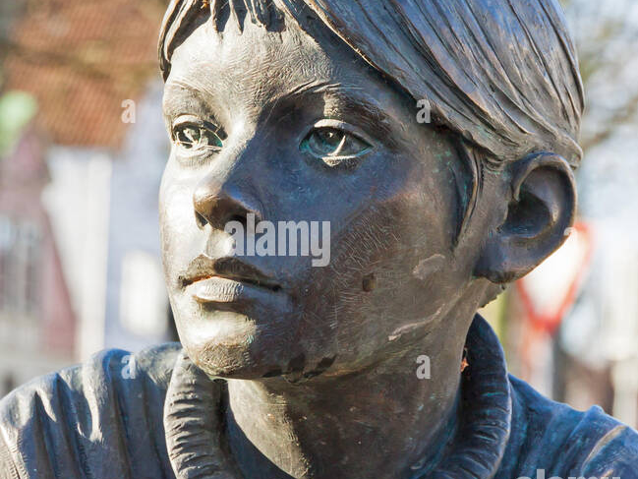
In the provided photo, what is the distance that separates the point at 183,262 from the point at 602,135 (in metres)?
14.3

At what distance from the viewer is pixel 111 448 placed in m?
2.26

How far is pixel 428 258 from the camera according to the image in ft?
6.98

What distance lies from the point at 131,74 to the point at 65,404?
12699 millimetres

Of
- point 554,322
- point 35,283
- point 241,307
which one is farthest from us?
point 35,283

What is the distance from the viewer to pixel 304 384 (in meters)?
2.19

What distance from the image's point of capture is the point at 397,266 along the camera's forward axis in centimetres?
209

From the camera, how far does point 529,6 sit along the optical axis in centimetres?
221

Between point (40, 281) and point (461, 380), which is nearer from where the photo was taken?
point (461, 380)

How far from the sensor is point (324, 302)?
205 cm

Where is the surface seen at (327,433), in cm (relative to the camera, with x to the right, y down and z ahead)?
(1, 27, 223)

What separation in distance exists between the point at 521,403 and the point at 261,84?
0.69 m

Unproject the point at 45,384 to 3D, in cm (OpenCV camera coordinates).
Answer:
(-40, 21, 234)

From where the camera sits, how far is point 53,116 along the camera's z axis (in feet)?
57.1

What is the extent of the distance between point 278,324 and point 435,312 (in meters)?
0.25

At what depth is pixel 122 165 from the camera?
128ft

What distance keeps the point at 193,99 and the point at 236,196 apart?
21 centimetres

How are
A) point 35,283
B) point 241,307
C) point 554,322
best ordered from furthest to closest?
point 35,283, point 554,322, point 241,307

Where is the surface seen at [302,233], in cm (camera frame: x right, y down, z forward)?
(-2, -1, 204)

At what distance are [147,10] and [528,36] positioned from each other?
12.8 metres

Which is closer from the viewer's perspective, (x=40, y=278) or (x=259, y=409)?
(x=259, y=409)

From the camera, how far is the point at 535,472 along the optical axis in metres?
2.27

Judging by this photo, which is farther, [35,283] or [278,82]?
[35,283]
